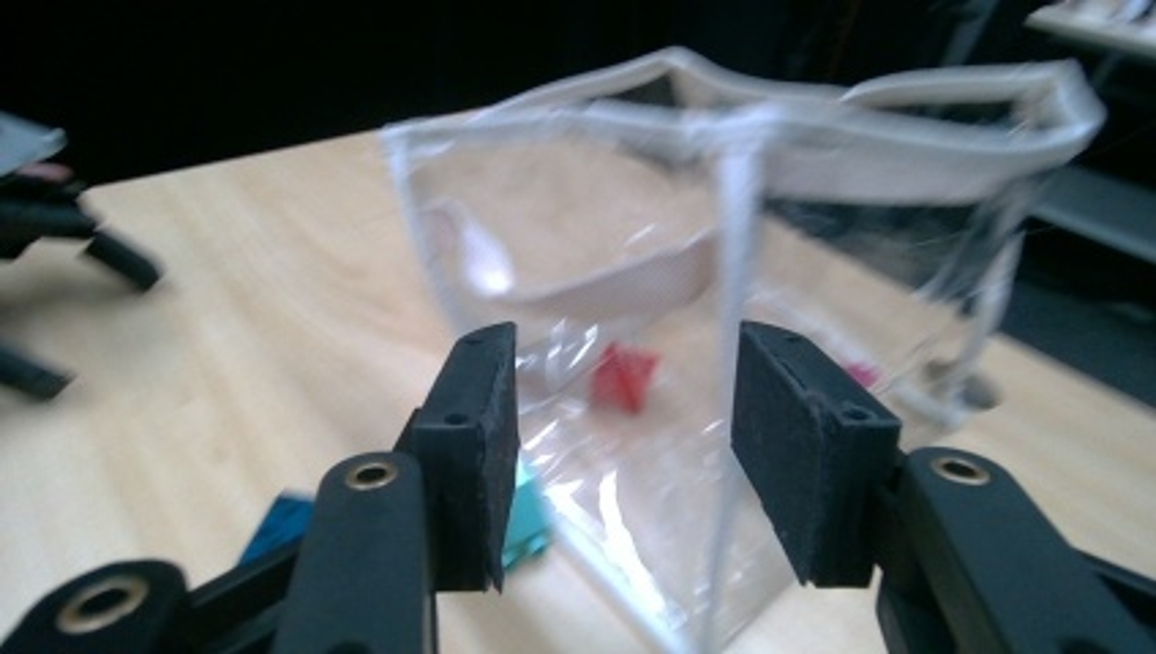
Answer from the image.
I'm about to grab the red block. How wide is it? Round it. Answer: 3 cm.
